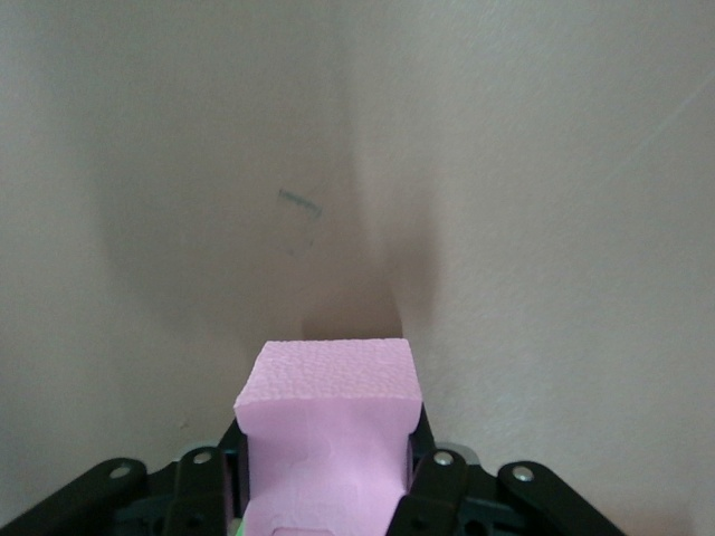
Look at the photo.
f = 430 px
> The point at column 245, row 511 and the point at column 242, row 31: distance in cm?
17.6 cm.
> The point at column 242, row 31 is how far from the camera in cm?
17.3 cm.
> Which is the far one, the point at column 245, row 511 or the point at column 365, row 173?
The point at column 365, row 173.
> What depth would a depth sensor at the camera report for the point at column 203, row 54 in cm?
17.6 cm.
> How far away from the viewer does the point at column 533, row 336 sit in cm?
18.7 cm.
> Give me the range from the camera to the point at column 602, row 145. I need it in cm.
17.1 cm.
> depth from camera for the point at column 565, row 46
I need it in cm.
16.5 cm.
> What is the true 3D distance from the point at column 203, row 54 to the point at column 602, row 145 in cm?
16.5 cm.
